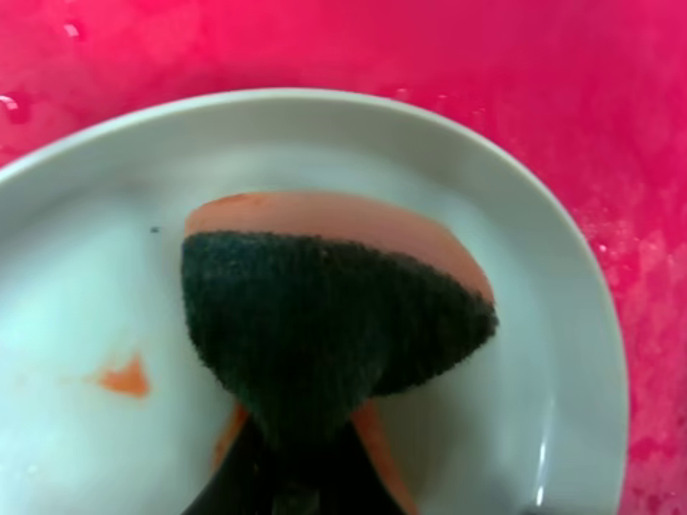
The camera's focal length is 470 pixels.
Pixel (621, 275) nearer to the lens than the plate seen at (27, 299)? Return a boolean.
False
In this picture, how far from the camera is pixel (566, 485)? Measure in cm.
13.6 cm.
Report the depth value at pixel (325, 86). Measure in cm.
9.9 cm.
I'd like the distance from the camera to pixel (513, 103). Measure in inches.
4.9 in.
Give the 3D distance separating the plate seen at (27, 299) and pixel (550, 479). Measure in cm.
14.2 cm.
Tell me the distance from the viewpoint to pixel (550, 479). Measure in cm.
13.8 cm.
